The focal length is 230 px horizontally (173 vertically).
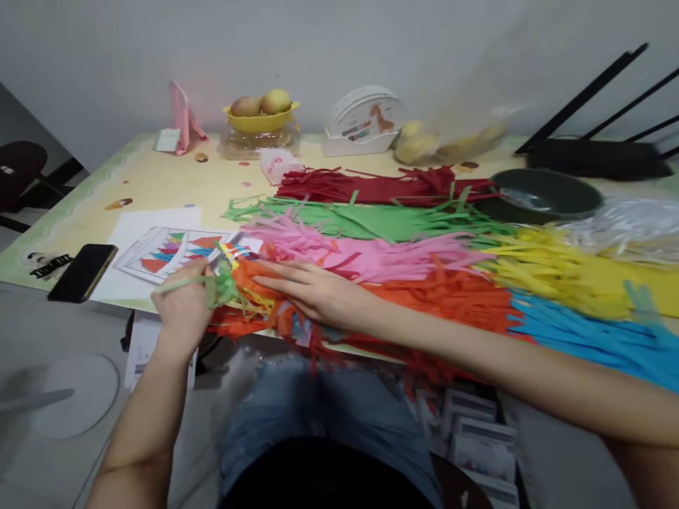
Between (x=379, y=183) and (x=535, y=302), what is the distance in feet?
1.32

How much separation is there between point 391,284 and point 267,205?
13.05 inches

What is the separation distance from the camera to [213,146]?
639mm

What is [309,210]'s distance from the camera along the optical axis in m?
0.53

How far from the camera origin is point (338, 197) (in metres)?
0.56

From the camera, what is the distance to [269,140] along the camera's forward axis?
658 millimetres

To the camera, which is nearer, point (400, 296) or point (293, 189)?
point (400, 296)

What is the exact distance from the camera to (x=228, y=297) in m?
0.26

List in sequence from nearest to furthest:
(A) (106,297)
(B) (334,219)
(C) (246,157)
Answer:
1. (A) (106,297)
2. (B) (334,219)
3. (C) (246,157)

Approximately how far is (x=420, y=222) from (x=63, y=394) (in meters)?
1.55

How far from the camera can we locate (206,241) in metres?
0.33

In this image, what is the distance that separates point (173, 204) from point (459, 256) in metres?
0.60

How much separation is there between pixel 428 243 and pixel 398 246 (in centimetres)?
4.6

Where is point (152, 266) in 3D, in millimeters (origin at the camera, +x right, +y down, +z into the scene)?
(-311, 28, 306)

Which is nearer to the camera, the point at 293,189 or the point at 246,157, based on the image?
the point at 293,189

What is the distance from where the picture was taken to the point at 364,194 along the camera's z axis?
59.4 cm

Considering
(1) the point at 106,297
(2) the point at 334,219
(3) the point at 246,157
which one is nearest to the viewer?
(1) the point at 106,297

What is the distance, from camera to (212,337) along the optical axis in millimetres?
551

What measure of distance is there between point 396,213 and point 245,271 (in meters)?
0.41

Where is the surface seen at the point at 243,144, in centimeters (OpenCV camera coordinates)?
(-28.2, -46.4, 65.9)

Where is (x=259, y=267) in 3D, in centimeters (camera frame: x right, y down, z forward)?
(-9.5, 2.3, 27.5)

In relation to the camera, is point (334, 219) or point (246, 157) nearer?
point (334, 219)

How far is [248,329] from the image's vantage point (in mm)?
336
